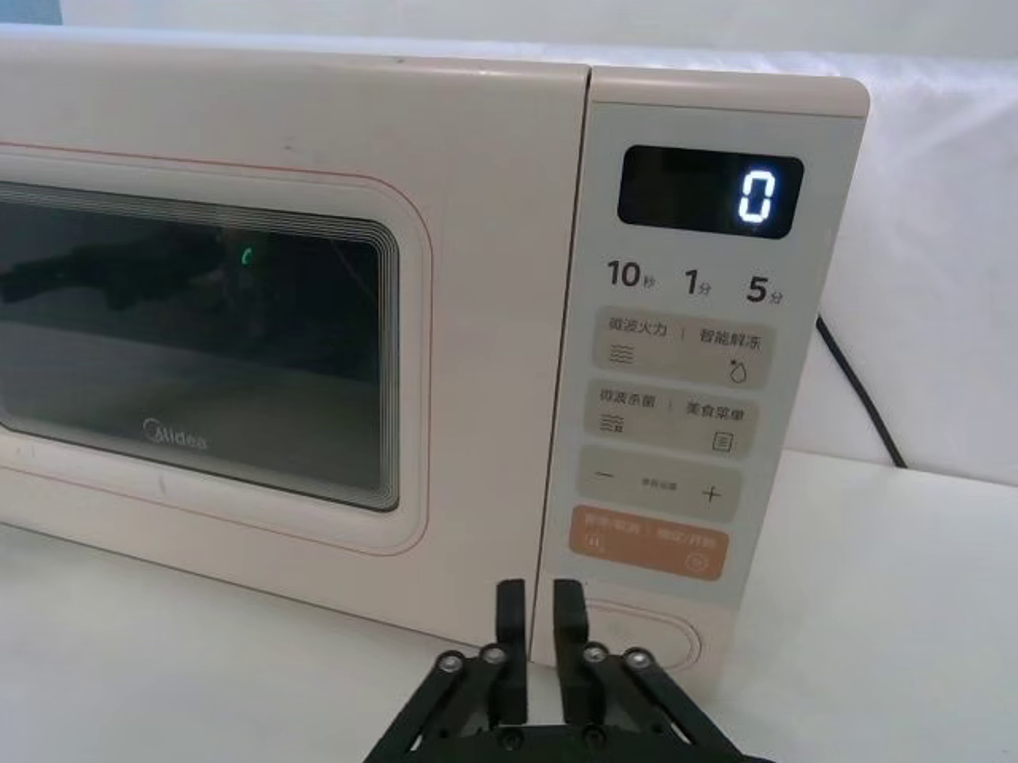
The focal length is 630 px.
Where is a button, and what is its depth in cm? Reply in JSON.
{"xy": [659, 484], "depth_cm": 23.0}
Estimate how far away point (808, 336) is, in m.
0.199
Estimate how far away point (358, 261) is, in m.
0.234
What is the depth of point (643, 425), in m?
0.224
